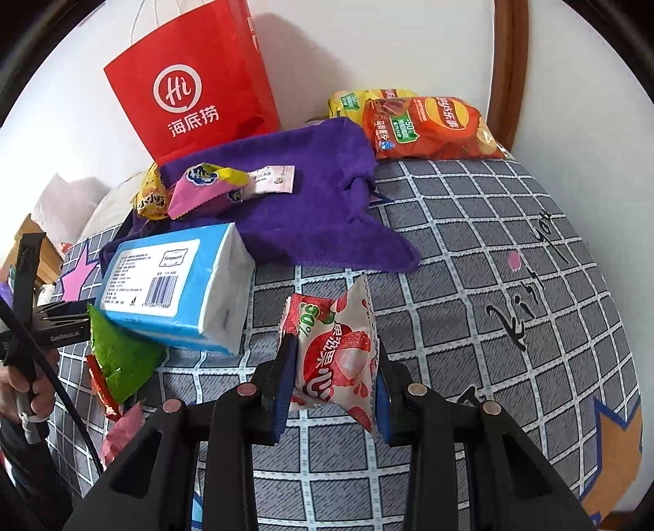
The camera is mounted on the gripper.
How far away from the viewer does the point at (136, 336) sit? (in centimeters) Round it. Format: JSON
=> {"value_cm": 16}
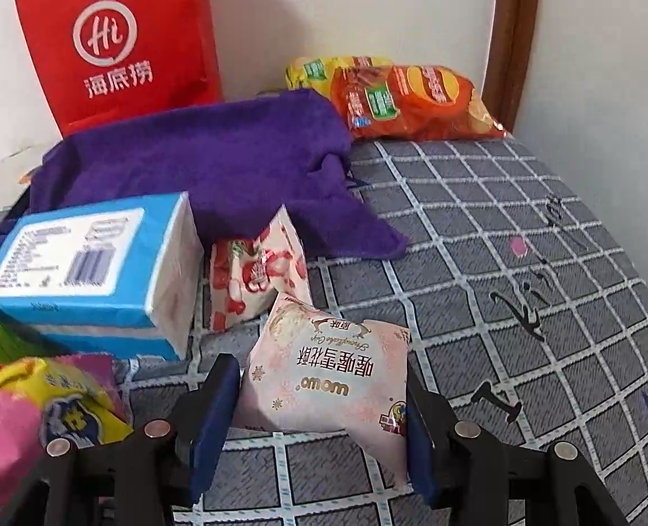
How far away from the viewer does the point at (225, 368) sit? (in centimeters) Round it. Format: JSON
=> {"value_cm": 10}
